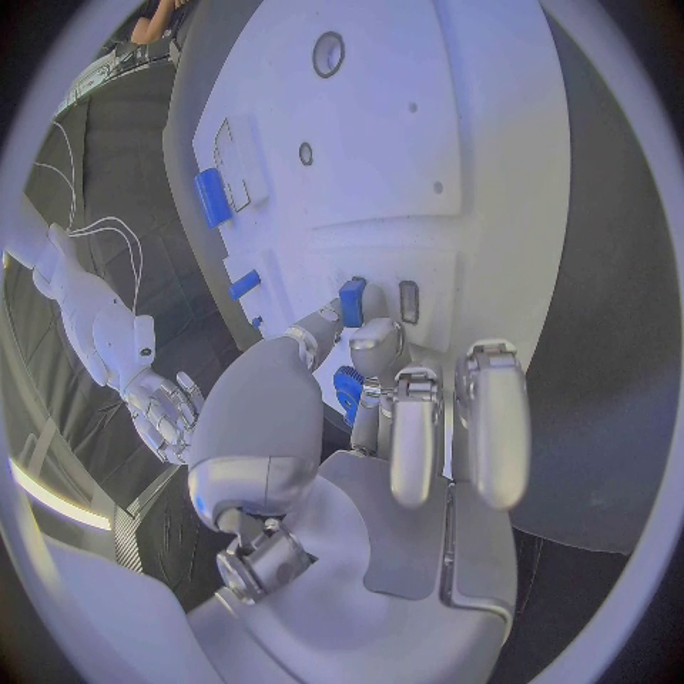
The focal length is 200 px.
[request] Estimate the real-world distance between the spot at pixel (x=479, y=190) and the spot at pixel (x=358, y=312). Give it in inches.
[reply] Straight line: 3.3 inches.
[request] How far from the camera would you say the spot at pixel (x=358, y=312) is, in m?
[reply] Estimated at 0.117 metres.
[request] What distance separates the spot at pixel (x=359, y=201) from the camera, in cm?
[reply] Approximately 9.6 centimetres.
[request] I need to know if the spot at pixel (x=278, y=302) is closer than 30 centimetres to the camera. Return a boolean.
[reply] True
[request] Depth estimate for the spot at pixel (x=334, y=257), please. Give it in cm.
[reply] Depth: 13.2 centimetres.
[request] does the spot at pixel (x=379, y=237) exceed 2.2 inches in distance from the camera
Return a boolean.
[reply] True
